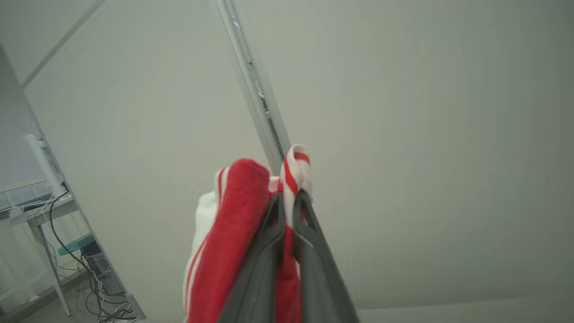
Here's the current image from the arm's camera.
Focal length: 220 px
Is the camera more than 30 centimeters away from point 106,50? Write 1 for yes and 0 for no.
1

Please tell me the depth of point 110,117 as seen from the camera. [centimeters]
Close to 73.1 centimeters.

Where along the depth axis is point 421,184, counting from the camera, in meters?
Its depth is about 0.486 meters.

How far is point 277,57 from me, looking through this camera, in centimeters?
I'd say 51.2 centimeters.

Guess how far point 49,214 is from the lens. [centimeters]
The camera is 108.9 centimeters from point 49,214.

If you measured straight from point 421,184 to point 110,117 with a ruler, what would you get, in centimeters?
About 94.9 centimeters.

